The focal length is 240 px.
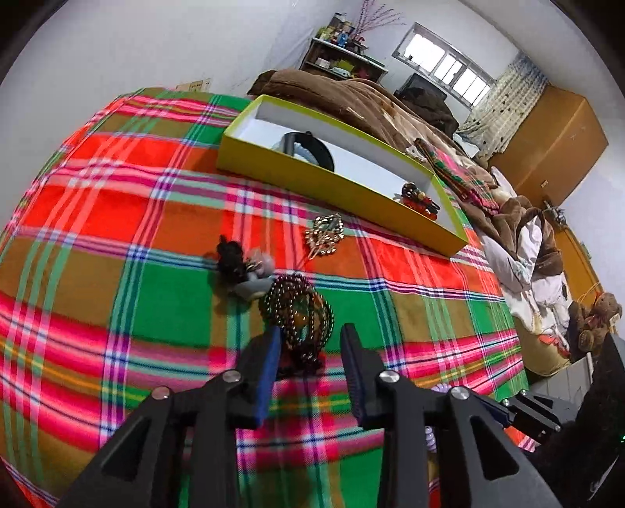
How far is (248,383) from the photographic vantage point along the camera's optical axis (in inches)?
3.02

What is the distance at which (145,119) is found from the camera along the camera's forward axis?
0.18 meters

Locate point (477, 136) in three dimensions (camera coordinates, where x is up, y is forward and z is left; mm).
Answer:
(1432, 1810, -1824)

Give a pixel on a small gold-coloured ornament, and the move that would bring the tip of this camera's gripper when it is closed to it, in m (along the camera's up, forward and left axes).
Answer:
[325, 234], offset (0.062, 0.054, -0.013)

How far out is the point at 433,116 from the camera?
1682mm

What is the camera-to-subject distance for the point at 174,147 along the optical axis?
17.5cm

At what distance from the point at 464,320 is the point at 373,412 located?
7.82 inches

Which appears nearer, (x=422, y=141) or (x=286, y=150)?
(x=286, y=150)

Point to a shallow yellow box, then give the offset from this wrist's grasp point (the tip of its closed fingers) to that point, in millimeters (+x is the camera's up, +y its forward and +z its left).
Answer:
[344, 187], offset (103, 61, -30)

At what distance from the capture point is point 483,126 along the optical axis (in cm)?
169.4

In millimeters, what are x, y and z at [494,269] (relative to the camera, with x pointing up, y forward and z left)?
(-2, 529, -523)

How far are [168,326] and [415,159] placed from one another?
2.060 ft

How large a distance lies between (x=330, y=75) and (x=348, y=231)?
90.91 inches

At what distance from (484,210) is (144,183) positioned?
93.5cm

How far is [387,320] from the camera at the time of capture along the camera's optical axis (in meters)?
0.16

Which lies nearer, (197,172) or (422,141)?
(197,172)

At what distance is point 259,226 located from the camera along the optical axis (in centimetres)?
16.4

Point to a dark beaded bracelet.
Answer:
[298, 312]

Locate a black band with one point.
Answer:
[312, 150]

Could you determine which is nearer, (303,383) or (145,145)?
(303,383)

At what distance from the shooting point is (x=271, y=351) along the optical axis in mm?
97
